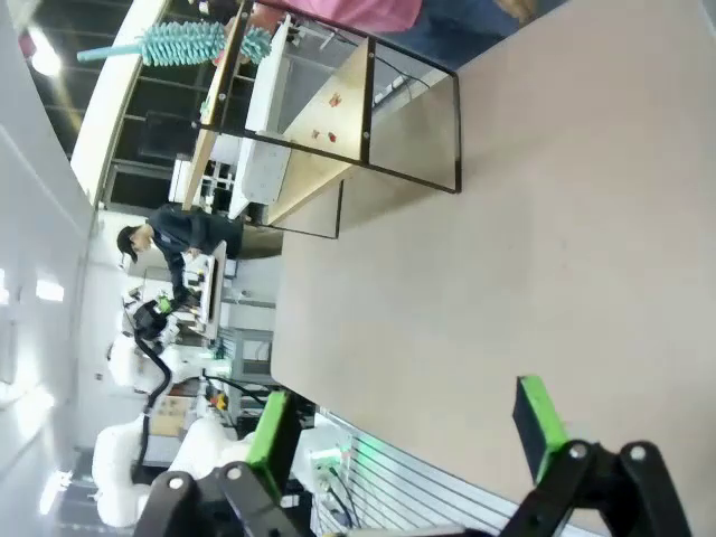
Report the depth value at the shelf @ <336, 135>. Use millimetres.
547 mm.
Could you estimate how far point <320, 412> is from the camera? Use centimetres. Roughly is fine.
119 cm.
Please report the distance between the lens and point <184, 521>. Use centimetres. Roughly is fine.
8 cm.
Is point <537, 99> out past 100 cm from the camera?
No.
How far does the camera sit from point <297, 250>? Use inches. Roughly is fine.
45 in.
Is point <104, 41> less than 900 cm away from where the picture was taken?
Yes.
